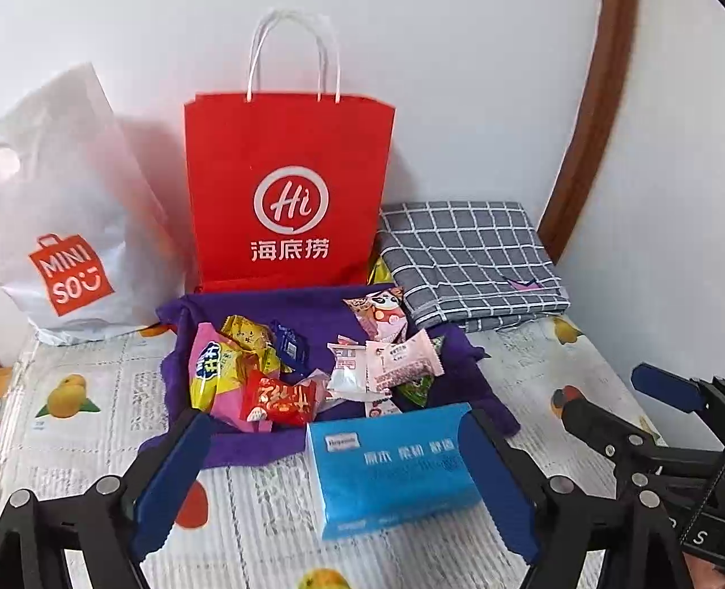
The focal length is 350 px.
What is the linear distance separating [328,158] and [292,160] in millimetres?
40

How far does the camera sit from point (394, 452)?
25.5 cm

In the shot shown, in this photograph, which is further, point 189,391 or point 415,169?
point 415,169

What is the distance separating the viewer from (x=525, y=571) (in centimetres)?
22.0

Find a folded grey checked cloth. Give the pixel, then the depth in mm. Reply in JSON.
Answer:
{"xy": [471, 260], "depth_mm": 537}

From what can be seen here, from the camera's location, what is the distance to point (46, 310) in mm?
285

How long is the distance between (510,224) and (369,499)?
0.546m

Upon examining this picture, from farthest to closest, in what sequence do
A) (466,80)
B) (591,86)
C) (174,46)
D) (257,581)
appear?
(591,86), (466,80), (174,46), (257,581)

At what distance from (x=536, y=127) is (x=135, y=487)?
0.714 meters

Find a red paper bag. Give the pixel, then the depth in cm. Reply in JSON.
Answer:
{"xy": [290, 197], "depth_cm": 37.1}

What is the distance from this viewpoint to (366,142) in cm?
36.3

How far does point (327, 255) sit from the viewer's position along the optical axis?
0.437 meters

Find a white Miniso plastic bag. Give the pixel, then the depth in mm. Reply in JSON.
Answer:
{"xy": [58, 231], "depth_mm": 247}

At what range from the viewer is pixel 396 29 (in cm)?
37.2

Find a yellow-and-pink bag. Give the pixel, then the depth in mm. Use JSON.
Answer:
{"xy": [213, 373], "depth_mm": 292}

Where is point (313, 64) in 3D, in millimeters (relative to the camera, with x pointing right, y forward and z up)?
(-56, 375, 297)

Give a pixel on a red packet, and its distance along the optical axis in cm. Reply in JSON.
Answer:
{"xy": [281, 404], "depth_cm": 28.7}

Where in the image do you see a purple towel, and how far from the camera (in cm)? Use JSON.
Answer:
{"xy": [250, 444], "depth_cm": 26.8}

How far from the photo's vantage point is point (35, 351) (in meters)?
0.305

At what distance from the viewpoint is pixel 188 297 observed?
0.393 metres

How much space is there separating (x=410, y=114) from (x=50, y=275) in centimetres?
52.3

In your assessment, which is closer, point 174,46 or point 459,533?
point 459,533

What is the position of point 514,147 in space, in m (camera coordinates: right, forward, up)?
(0.281, 0.559, 0.272)
